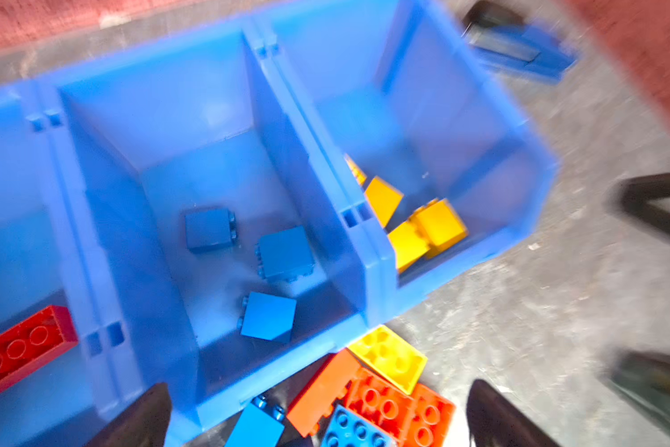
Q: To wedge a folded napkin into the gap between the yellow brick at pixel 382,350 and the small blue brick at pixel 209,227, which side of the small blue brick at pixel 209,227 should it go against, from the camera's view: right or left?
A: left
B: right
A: B
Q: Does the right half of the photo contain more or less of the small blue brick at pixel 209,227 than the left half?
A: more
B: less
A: B
